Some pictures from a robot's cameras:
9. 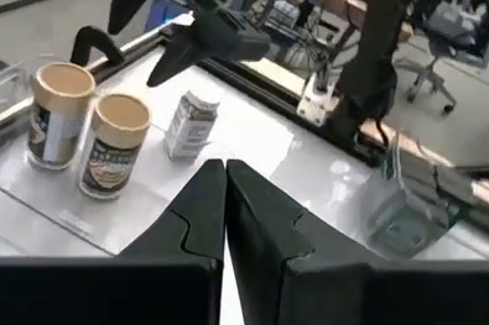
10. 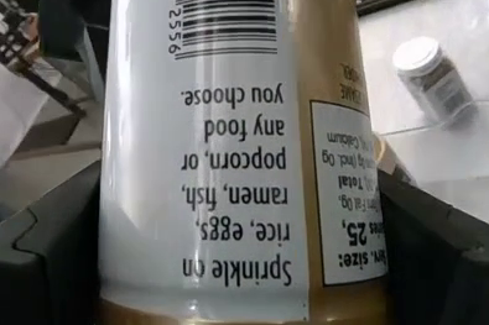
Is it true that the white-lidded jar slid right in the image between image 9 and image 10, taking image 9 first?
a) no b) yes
b)
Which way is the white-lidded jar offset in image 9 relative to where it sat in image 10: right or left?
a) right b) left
b)
